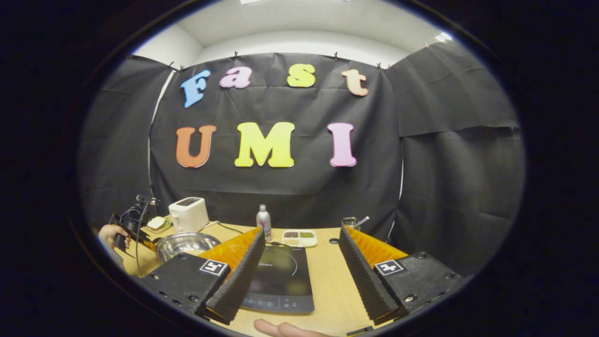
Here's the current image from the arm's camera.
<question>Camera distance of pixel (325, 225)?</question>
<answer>~90.0 cm</answer>
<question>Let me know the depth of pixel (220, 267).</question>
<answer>~6.3 cm</answer>
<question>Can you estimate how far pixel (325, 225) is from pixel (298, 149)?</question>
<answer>~57.1 cm</answer>
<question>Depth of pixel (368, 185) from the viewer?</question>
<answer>~88.8 cm</answer>
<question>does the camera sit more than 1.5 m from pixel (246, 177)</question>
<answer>No</answer>
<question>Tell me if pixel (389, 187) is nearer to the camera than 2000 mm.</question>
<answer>Yes</answer>
